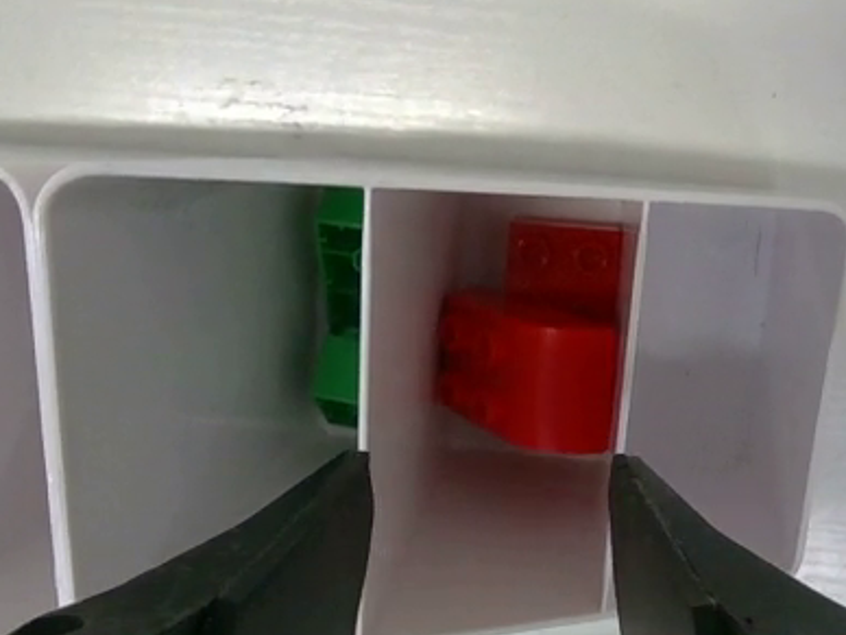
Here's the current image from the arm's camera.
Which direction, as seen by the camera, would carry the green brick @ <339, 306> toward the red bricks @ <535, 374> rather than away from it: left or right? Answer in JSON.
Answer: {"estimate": "right"}
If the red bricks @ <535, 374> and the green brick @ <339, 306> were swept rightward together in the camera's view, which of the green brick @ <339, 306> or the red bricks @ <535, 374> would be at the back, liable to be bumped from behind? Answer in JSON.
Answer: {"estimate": "the green brick"}
